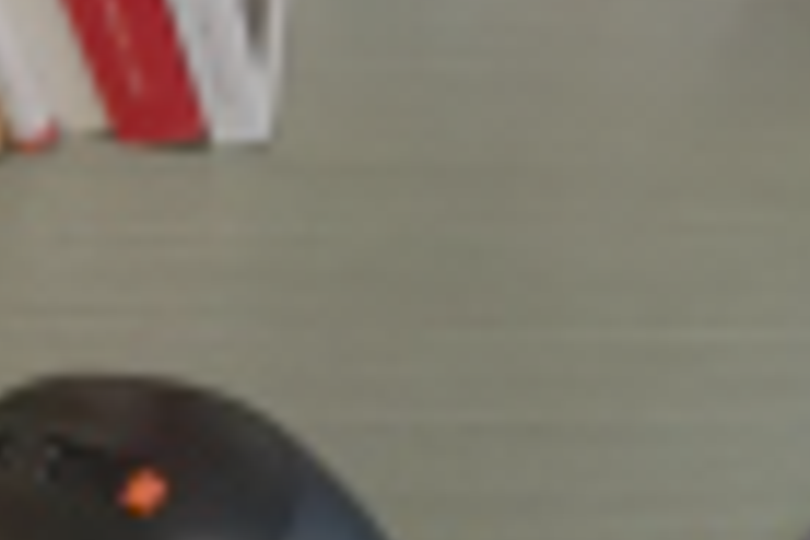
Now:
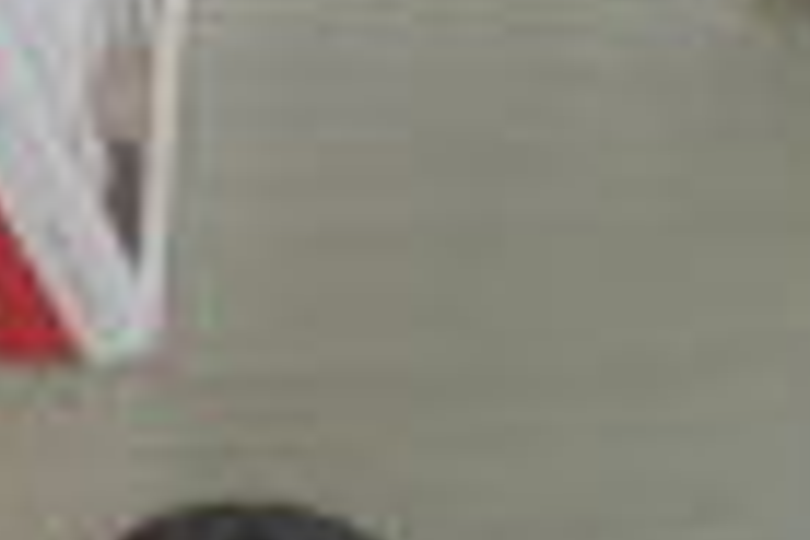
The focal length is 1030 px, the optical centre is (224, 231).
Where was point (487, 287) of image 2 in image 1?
[529, 122]
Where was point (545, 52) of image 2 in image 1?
out of view
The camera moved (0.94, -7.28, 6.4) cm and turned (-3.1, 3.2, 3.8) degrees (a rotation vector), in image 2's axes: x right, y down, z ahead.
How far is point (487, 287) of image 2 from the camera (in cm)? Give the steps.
Match in image 1: (529, 122)
Lens distortion: too large to triangulate
Estimated depth ≈ 25.8 cm
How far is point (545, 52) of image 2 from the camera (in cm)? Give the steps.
Match in image 1: out of view, so can't triangulate
Estimated depth ≈ 31.9 cm
